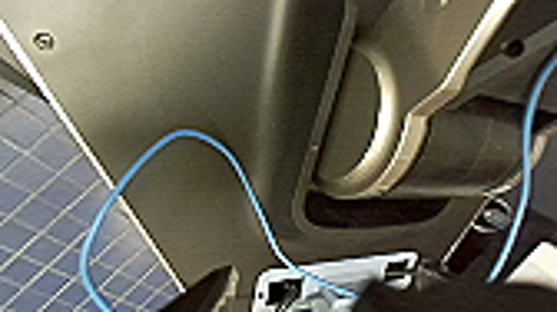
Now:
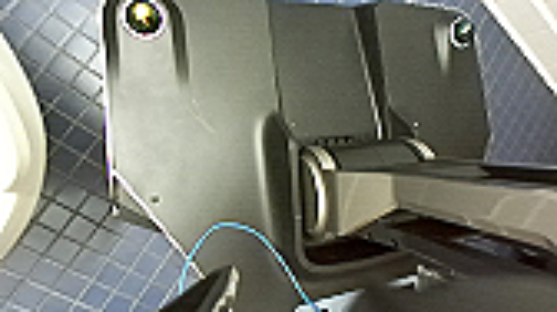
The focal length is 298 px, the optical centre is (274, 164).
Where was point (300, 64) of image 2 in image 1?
out of view
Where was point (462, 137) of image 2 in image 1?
hidden
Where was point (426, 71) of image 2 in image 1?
out of view
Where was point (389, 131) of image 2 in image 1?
hidden
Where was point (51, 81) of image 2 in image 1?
out of view
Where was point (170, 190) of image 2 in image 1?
[81, 31]
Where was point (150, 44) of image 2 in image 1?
out of view
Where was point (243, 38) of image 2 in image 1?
out of view
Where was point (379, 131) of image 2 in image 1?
hidden
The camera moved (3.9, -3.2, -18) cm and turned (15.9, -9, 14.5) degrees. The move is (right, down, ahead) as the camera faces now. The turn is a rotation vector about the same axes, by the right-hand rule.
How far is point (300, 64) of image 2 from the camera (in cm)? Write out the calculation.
Match in image 1: out of view, so can't triangulate
Estimated depth: about 49.5 cm
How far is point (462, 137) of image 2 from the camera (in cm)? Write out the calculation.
Match in image 1: hidden, so can't triangulate
Estimated depth: about 52.5 cm
